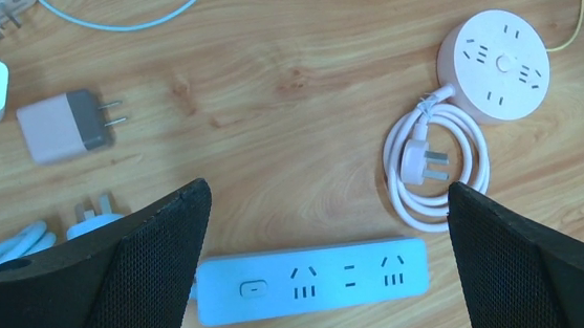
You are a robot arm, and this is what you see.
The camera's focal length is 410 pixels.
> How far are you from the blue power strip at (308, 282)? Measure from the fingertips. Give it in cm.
16.8cm
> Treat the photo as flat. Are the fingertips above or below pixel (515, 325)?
above
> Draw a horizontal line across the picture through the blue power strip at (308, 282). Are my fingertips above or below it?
above
